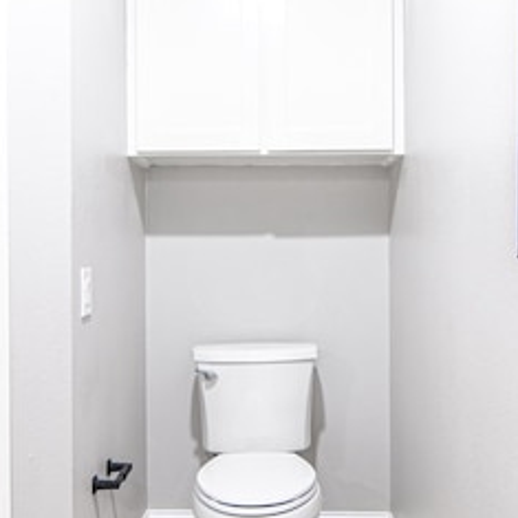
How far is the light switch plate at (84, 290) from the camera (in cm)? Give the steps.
Edge pixels: (85, 266), (85, 320)
True size ~ 14.1 cm
Size in the image = 320 - 266 = 54 px
Focal length ~ 550 px
Distance from the camera = focal length * true size / size in the image = 550 * 14.1 / 54 = 143.6 cm
